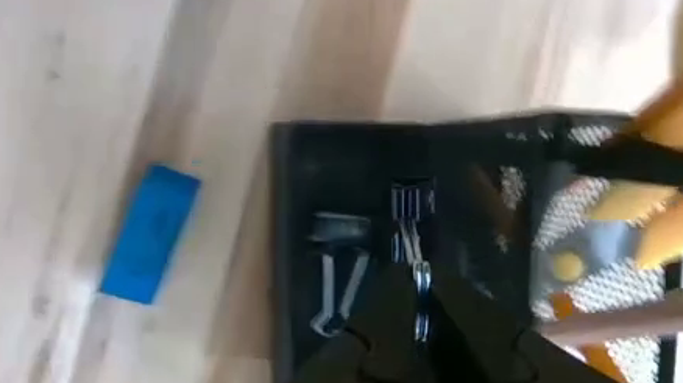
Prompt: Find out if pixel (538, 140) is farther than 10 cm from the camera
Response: yep

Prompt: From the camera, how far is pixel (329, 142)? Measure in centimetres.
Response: Depth: 19.8 cm.

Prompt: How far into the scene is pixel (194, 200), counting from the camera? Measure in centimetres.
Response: I'd say 18.9 cm.

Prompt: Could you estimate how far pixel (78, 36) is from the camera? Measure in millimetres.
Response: The depth is 178 mm.

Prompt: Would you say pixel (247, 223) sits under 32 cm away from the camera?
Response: yep

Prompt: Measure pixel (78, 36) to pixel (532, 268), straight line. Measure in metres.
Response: Roughly 0.189 m in a straight line.

